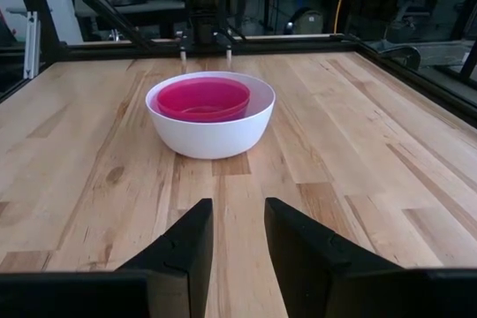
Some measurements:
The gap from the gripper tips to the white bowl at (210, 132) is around 20.8cm.
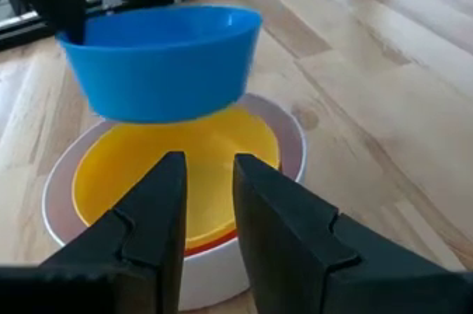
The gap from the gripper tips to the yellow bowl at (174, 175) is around 2.2cm.
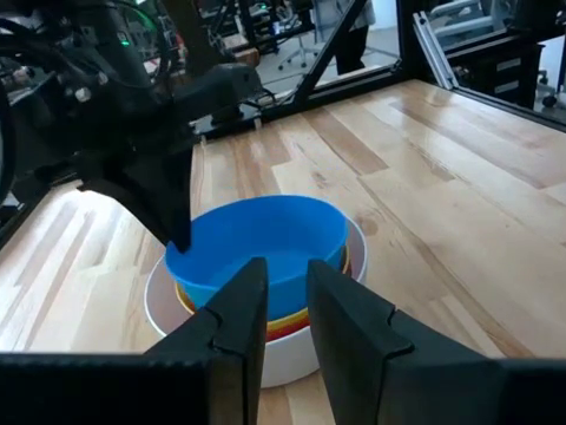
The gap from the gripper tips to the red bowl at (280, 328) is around 10.9cm.
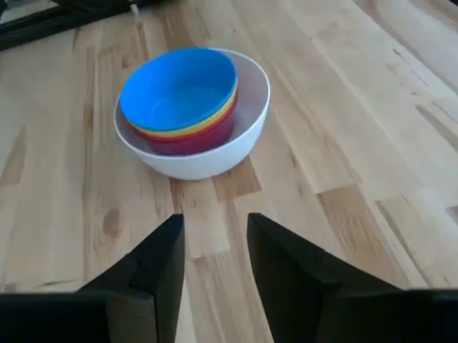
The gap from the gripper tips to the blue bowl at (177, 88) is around 28.1cm.
